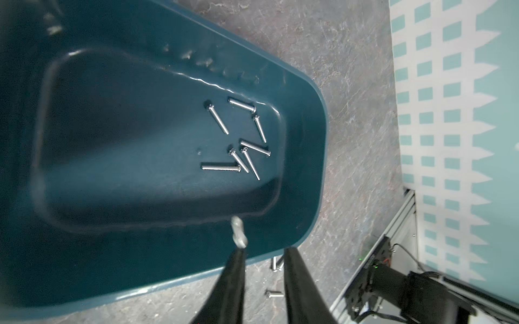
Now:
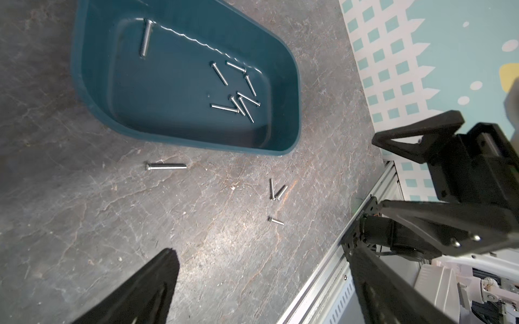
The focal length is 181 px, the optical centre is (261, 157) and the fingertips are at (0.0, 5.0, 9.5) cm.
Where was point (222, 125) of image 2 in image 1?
[215, 190]
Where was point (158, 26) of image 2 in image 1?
[124, 57]
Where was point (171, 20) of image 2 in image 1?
[145, 47]
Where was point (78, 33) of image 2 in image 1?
out of view
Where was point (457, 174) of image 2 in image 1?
out of view
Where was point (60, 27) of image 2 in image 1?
out of view
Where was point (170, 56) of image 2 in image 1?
[144, 102]
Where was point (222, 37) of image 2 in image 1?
[225, 69]
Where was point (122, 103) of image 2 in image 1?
[57, 187]
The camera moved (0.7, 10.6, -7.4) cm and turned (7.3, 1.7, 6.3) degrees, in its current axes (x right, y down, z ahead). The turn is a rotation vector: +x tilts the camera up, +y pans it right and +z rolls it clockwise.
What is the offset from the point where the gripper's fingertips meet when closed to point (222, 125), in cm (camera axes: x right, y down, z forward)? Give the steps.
In image 1: (215, 190)
Lens distortion: small
Corrected for the turn = (215, 190) rotated by (-7.3, -1.7, -6.3) degrees = (213, 220)
Shift in y = 220 − 125 = 95 px
Pixels from centre = 220 − 157 = 63 px
Depth = (focal length × move down − pixels from centre × move ahead) / shift = (181 × 10.6 − 63 × (-7.4)) / 95 = (1918.6 − (-466.2)) / 95 = 2384.8 / 95 = 25.1 cm
Right of the camera ≈ -5.5 cm
Down from the camera ≈ -4.2 cm
Offset = (right, down, depth) − fingertips = (-5.5, -4.2, 25.1) − (0.0, 5.0, 9.5) = (-5.5, -9.2, 15.6) cm
If I closed now, would that point be between the fingertips? no
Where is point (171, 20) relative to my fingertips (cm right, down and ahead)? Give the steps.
In image 1: (145, 47)
Lens distortion: small
Corrected for the turn = (145, 47) rotated by (-7.3, -1.7, -6.3) degrees = (135, 87)
Shift in y = 87 − 20 = 67 px
Pixels from centre = 87 − 157 = -70 px
Depth = (focal length × move down − pixels from centre × move ahead) / shift = (181 × 10.6 − (-70) × (-7.4)) / 67 = (1918.6 − 518) / 67 = 1400.6 / 67 = 20.9 cm
Right of the camera ≈ -10.4 cm
Down from the camera ≈ -14.8 cm
Offset = (right, down, depth) − fingertips = (-10.4, -14.8, 20.9) − (0.0, 5.0, 9.5) = (-10.4, -19.8, 11.4) cm
If I closed now, would that point be between the fingertips? no
